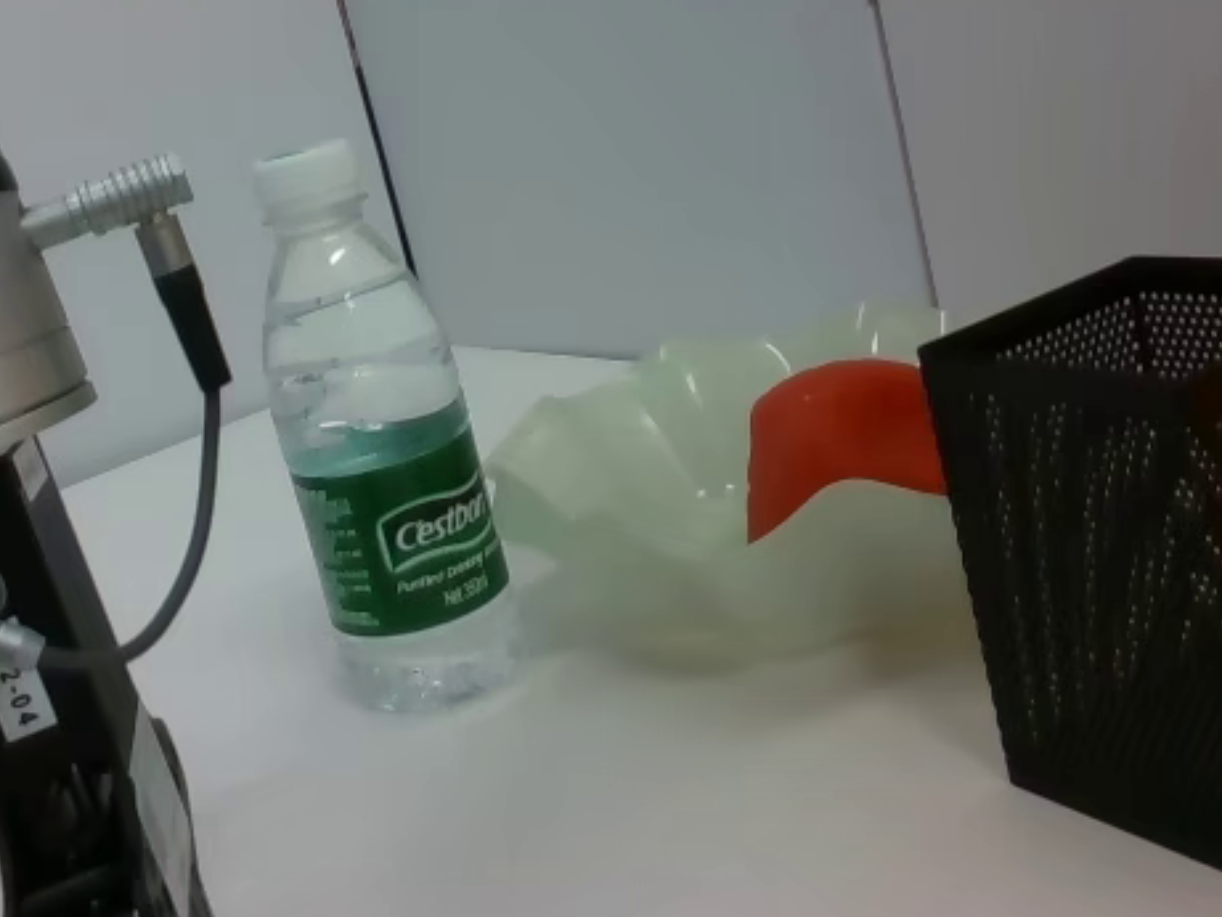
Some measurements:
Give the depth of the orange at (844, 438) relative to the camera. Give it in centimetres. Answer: ~47.3 cm
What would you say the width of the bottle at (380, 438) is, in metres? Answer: ~0.059 m
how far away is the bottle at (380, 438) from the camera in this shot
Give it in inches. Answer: ~19.0 in
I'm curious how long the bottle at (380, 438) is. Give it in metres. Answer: ~0.176 m
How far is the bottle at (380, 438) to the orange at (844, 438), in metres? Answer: ~0.137 m
